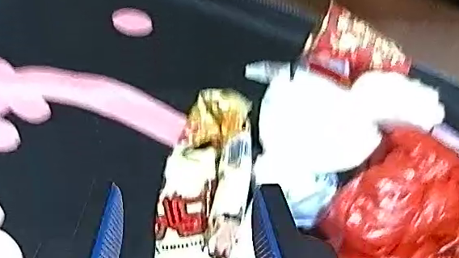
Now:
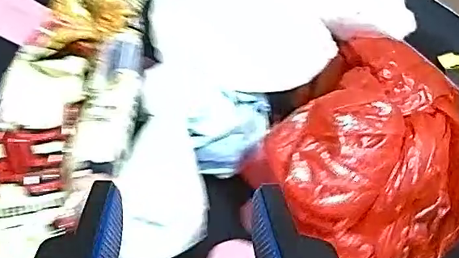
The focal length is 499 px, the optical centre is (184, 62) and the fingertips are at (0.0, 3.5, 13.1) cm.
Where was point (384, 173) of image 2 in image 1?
[409, 215]
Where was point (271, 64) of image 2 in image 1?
[336, 148]
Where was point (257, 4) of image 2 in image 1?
[327, 111]
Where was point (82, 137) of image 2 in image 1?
[217, 201]
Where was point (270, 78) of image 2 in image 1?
[335, 159]
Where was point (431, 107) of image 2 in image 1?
[446, 173]
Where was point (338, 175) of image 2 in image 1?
[380, 218]
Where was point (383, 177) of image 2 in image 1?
[409, 218]
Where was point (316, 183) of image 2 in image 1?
[364, 223]
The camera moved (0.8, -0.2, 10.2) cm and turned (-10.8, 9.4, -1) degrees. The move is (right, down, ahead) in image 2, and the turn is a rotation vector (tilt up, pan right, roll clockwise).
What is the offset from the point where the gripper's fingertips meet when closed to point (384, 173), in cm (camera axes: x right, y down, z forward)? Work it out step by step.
In image 1: (409, 215)
Lens distortion: too large to triangulate
Estimated depth ≈ 15.8 cm
Right of the camera ≈ 6.8 cm
Down from the camera ≈ 3.8 cm
From the fingertips = (right, down, depth) − fingertips = (6.8, 3.8, 15.8) − (0.0, 3.5, 13.1) = (6.8, 0.3, 2.7) cm
Between the fingers? no
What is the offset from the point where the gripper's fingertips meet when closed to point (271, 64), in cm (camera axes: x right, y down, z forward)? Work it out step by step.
In image 1: (336, 148)
Lens distortion: too large to triangulate
Estimated depth ≈ 19.0 cm
Right of the camera = (x − centre x) × depth ÷ focal length = (271 − 184) × 19.0 ÷ 499 = 3.3 cm
Down from the camera = (y − centre y) × depth ÷ focal length = (64 − 62) × 19.0 ÷ 499 = 0.1 cm
From the fingertips = (right, down, depth) − fingertips = (3.3, 0.1, 19.0) − (0.0, 3.5, 13.1) = (3.3, -3.4, 5.9) cm
Between the fingers? no
